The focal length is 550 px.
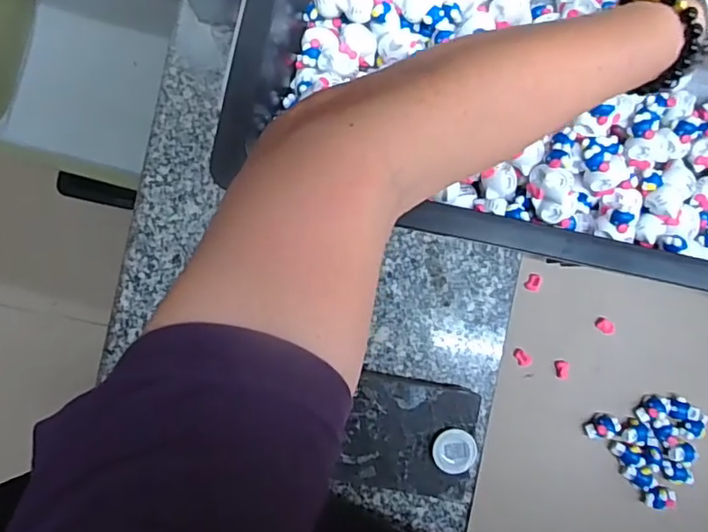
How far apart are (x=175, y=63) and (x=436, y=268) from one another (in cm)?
24.1

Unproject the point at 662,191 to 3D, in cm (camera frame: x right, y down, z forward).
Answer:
(19.7, -4.7, 35.0)

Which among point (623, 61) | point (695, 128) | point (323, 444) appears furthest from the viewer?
point (695, 128)

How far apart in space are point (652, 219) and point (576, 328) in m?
0.090

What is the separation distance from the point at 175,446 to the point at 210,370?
23mm

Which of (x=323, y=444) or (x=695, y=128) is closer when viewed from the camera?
(x=323, y=444)

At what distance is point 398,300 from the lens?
39.5cm

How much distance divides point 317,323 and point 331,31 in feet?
0.821

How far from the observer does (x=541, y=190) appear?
33.7 cm

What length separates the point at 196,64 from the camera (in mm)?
402

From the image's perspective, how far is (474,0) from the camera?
14.57 inches

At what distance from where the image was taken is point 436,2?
0.361 m

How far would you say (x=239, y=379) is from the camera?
0.547 ft

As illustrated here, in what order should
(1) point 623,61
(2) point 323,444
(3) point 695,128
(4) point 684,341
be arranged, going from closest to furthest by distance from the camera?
1. (2) point 323,444
2. (1) point 623,61
3. (3) point 695,128
4. (4) point 684,341

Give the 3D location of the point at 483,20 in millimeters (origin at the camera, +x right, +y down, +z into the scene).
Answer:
(85, -160, 358)

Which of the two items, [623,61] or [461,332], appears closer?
[623,61]

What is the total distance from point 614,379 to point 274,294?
30.7cm

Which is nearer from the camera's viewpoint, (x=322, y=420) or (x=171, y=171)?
(x=322, y=420)

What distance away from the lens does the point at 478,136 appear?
24.5cm

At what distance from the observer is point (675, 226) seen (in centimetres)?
37.3

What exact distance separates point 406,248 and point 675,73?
0.191 meters

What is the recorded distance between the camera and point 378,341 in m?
0.395

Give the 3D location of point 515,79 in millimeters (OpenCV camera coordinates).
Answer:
(70, -81, 239)
